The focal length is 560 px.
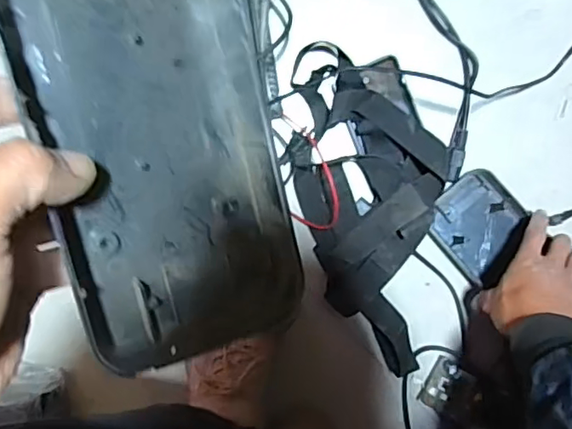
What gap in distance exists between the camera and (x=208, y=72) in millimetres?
269

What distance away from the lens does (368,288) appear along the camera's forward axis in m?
0.671

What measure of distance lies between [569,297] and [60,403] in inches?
23.32

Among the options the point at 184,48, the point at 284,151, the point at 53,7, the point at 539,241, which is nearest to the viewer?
the point at 53,7

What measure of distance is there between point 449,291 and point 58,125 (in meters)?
0.574

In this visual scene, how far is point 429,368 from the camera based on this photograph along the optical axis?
0.713 meters

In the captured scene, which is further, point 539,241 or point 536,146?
point 536,146

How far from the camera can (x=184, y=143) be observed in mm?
271

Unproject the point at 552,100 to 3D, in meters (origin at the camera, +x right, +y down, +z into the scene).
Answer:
(0.324, -0.138, 0.681)

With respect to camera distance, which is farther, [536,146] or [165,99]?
[536,146]

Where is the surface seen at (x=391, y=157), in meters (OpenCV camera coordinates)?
(0.122, -0.067, 0.652)

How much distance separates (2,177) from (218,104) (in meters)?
0.116

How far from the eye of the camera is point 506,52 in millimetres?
692

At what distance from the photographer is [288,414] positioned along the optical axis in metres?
0.688

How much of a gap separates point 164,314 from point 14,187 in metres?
0.111

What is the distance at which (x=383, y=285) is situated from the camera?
0.671 meters

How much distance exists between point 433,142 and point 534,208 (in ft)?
0.538

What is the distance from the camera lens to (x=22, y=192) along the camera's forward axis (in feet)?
0.614

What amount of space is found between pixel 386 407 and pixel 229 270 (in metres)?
0.511

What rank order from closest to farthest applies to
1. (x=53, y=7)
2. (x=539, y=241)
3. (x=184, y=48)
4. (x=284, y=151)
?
1. (x=53, y=7)
2. (x=184, y=48)
3. (x=539, y=241)
4. (x=284, y=151)

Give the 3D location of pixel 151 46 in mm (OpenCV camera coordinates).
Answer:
(-62, -77, 257)

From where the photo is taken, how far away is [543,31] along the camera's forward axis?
2.233ft
